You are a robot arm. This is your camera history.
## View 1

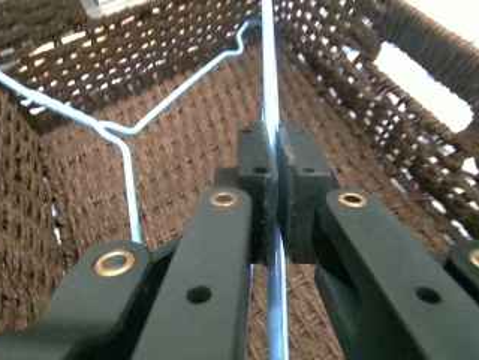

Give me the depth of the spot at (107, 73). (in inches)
The depth is 11.7 inches.
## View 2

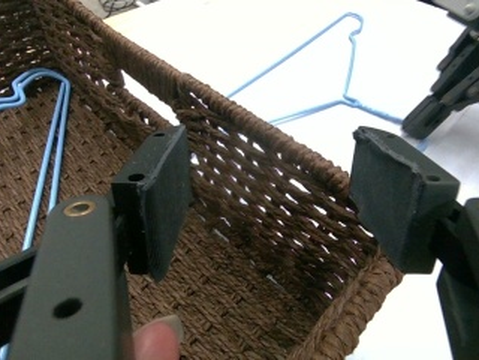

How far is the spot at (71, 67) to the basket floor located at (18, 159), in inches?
Approximately 3.9 inches.
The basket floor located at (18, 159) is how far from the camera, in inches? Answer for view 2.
Its depth is about 11.5 inches.
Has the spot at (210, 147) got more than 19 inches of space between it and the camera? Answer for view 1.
no
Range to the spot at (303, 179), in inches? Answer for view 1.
It's roughly 3.3 inches from the lens.
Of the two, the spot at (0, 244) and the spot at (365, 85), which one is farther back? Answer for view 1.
I think the spot at (365, 85).
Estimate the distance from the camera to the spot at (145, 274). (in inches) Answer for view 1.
Roughly 2.4 inches from the viewpoint.
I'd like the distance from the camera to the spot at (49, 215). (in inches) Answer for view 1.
Close to 9.3 inches.
